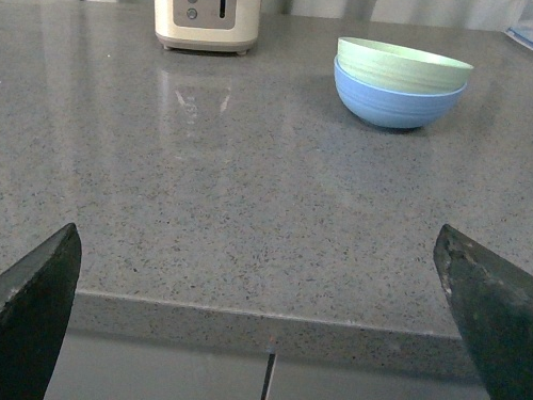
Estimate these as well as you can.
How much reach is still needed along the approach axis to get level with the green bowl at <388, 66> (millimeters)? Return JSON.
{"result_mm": 296}

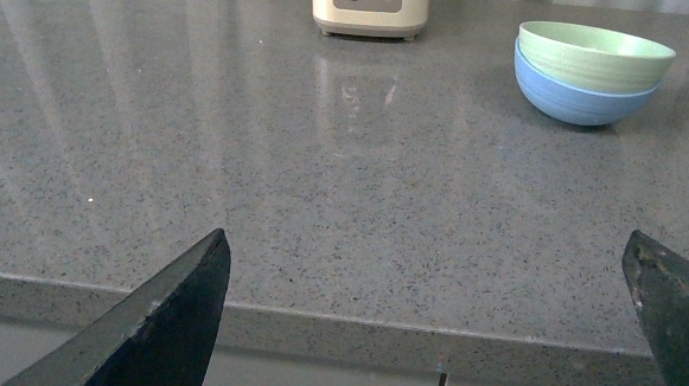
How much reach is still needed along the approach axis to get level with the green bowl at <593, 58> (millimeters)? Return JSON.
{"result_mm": 288}

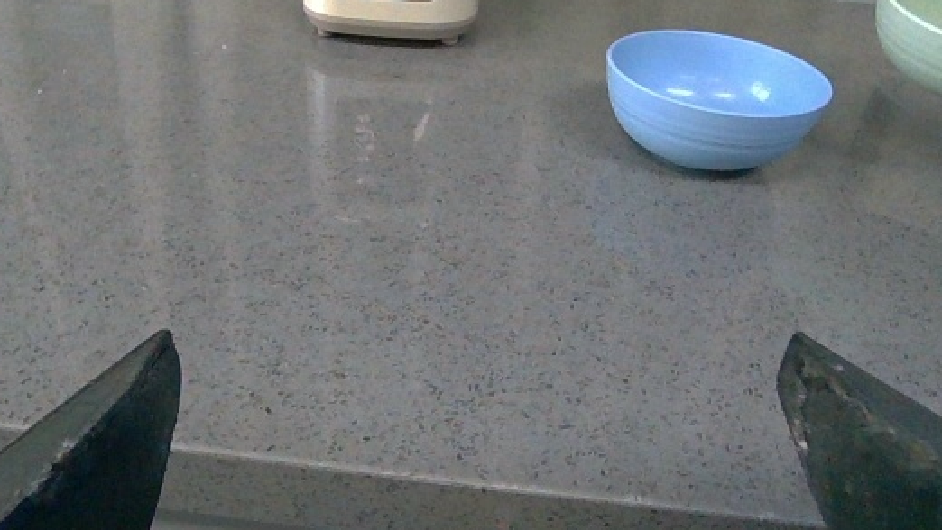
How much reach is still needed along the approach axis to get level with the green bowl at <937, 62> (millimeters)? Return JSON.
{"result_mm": 319}

